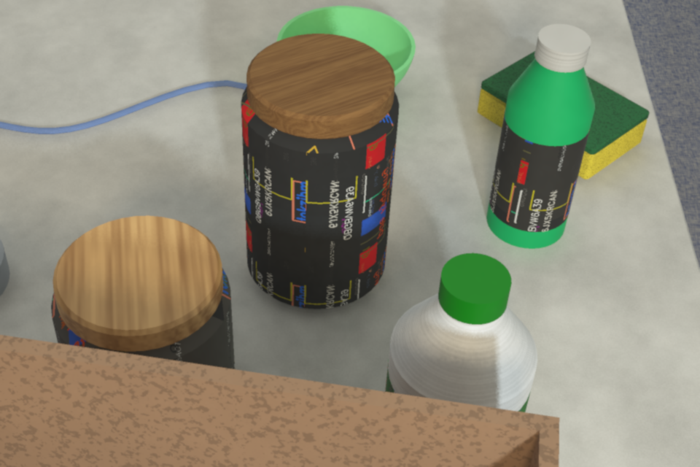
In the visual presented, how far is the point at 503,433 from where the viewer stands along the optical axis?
37.4cm

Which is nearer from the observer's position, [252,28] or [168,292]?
[168,292]

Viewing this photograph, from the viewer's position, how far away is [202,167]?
726 millimetres

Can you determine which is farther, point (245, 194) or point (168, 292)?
point (245, 194)

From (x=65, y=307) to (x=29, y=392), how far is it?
100 mm

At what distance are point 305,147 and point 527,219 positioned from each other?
183 millimetres

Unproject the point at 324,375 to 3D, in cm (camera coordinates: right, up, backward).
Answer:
(-1.4, -8.1, -59.9)

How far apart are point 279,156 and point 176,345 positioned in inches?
4.54

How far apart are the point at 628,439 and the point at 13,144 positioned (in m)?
0.454

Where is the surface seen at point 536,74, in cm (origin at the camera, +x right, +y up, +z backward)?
(10.8, 9.2, -60.9)

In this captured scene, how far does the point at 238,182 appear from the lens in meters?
0.716

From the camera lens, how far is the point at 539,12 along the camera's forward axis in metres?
0.888

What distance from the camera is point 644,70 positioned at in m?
2.463

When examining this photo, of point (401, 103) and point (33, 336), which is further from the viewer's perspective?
point (401, 103)

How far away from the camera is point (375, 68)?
56.6cm

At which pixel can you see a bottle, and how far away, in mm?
(464, 341), 449 mm

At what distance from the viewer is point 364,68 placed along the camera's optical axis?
56.6 cm

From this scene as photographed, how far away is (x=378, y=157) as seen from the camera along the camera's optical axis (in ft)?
1.854
